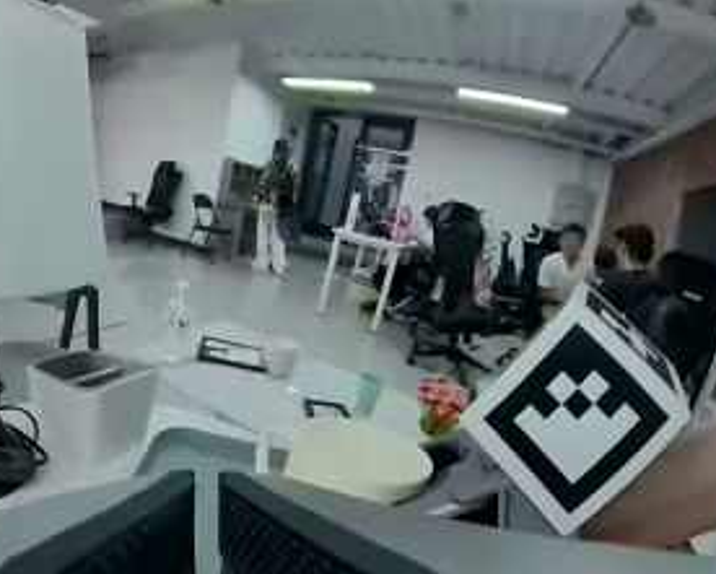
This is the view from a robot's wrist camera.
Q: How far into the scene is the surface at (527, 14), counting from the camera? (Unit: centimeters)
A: 306.0 centimeters
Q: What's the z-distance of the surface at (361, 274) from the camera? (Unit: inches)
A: 173.2 inches
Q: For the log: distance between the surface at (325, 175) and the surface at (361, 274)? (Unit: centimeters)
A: 211.5 centimeters
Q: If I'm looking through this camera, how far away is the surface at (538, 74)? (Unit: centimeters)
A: 426.1 centimeters
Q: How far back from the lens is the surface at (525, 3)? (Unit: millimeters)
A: 2906 millimeters
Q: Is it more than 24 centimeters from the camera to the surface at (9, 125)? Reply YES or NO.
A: NO
